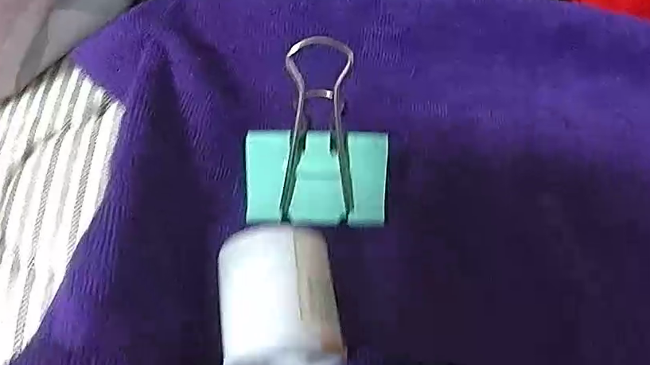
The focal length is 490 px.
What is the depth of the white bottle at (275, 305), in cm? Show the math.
Actual size ≈ 2.7 cm
Opposite edges: (219, 308), (336, 302)
Apparent size = sqrt((336 - 219)^2 + (308 - 302)^2) = 117 px
Distance from the camera = focal length * actual size / apparent size = 490 * 2.7 / 117 = 11.3 cm
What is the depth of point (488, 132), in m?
0.17
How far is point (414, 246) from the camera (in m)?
0.14
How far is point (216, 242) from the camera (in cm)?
13.9
